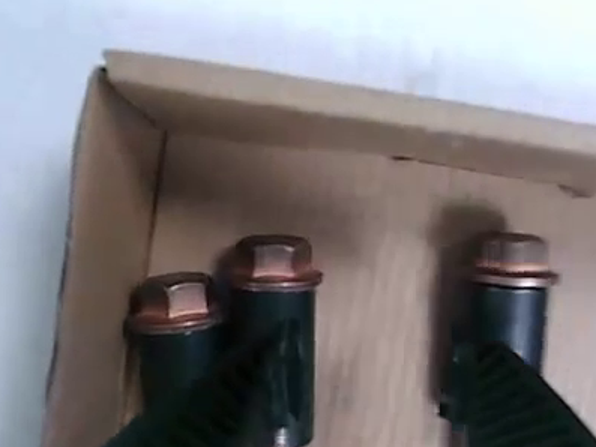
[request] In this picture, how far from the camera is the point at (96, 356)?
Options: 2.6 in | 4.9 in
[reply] 4.9 in
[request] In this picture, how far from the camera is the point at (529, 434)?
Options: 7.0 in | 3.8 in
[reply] 3.8 in
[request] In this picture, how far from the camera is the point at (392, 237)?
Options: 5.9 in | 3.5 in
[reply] 5.9 in
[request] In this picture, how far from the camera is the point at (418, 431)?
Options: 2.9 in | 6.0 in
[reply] 6.0 in
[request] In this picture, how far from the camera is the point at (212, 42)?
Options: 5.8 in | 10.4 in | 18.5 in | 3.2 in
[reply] 5.8 in
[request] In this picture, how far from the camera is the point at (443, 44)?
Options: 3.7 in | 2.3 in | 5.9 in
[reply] 5.9 in
